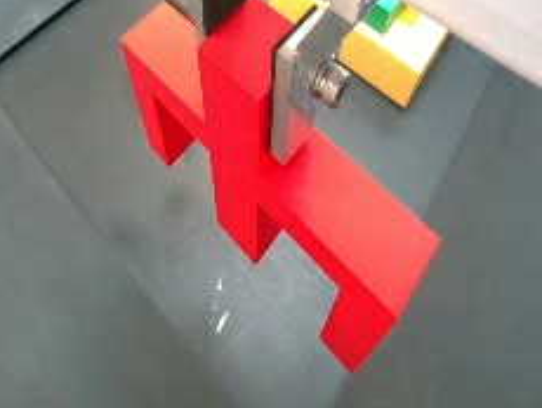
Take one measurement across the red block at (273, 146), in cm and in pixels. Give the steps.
Actual span ≈ 15.2 cm
Edge pixels: (155, 12), (408, 298)
Apparent span = √((408 - 155)² + (298 - 12)²) = 382 px
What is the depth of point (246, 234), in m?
0.187
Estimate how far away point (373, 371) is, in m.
0.335
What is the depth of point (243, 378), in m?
0.355
